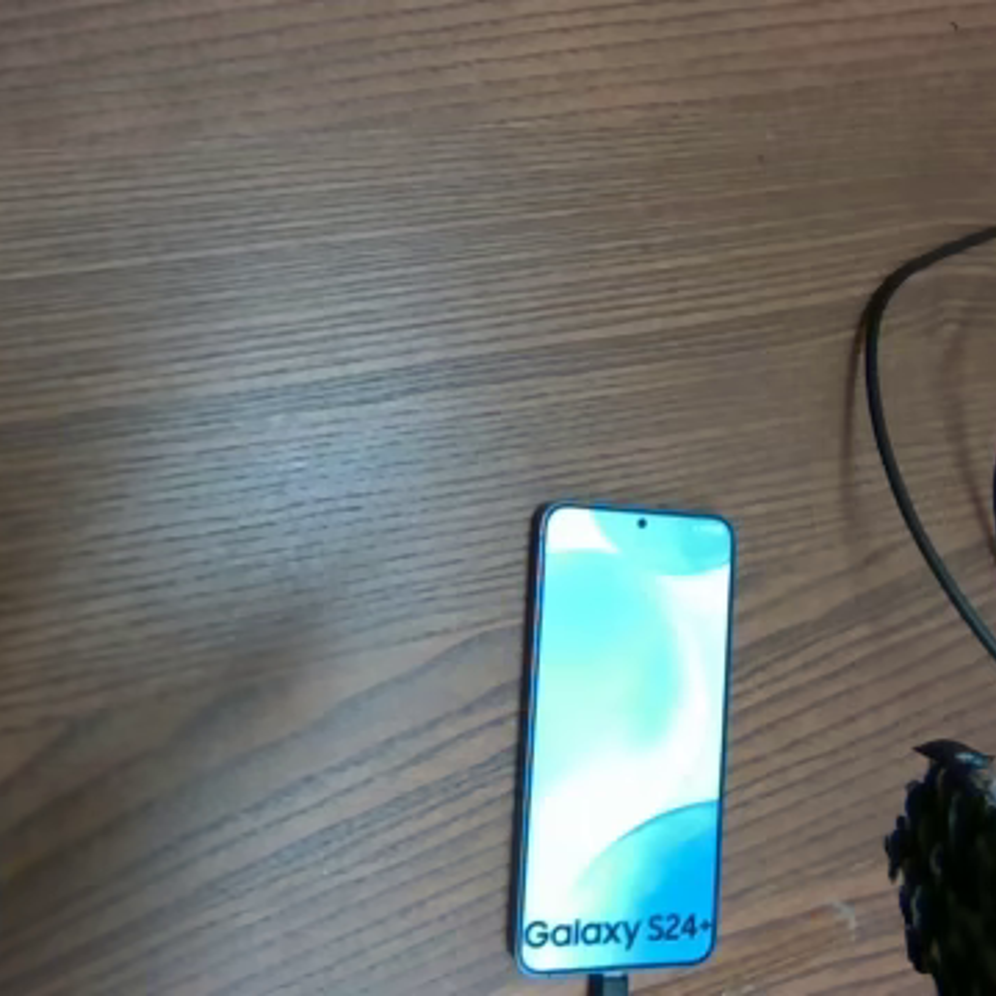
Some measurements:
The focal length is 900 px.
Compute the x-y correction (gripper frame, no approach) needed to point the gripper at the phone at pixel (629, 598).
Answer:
Right by 74 mm / down by 94 mm
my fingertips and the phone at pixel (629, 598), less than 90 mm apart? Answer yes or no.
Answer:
No
